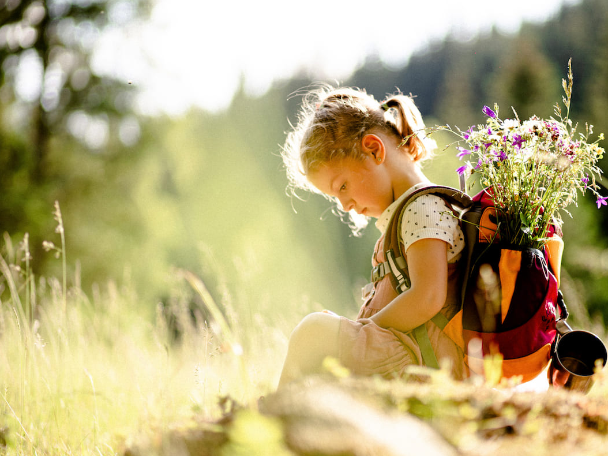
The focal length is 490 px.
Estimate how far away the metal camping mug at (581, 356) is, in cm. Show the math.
Opposite edges: (583, 330), (571, 390)
Physical span: about 26.3 cm
Apparent span = sqrt((583 - 571)^2 + (390 - 330)^2) = 61 px
Depth = focal length * physical span / apparent span = 490 * 26.3 / 61 = 211.3 cm
